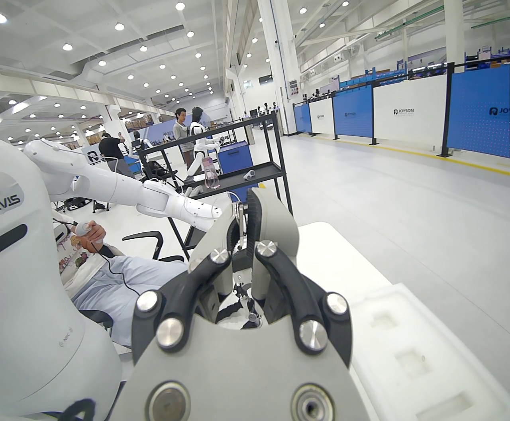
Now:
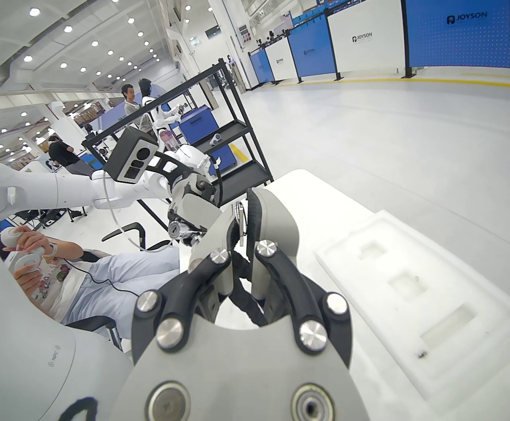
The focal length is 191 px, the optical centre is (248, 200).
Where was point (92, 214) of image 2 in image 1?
[114, 211]
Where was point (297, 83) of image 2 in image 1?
[333, 139]
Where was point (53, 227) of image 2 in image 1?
[75, 213]
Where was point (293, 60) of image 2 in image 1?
[333, 118]
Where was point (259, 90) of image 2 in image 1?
[295, 137]
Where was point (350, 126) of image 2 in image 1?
[377, 189]
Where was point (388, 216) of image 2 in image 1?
[405, 290]
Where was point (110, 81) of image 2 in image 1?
[165, 100]
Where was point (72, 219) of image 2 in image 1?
[94, 210]
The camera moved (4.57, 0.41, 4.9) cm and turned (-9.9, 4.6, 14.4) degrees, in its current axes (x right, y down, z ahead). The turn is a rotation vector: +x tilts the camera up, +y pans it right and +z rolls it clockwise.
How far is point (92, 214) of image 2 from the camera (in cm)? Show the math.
Match in image 1: (114, 211)
Lens distortion: too large to triangulate
Estimated depth ≈ 335.2 cm
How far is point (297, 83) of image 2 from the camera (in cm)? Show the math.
Match in image 1: (333, 139)
Lens distortion: small
With the camera's turn undone = (333, 139) rotated by (9.9, -4.6, -14.4) degrees = (299, 84)
Shift in x = 299 - 297 = 2 px, too small to triangulate
Estimated depth ≈ 462.5 cm
